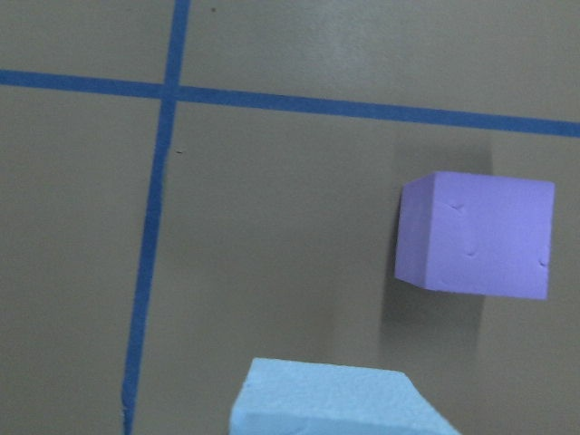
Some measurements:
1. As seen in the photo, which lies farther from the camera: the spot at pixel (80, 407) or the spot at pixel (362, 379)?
the spot at pixel (80, 407)
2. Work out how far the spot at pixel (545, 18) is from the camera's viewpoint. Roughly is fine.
~28 cm
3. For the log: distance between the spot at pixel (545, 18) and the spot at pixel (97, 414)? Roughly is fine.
~39 cm
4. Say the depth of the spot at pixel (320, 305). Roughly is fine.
~26 cm
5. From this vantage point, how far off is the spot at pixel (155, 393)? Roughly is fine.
~26 cm
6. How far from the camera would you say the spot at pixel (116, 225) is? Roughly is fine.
~26 cm
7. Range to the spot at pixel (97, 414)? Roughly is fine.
~26 cm
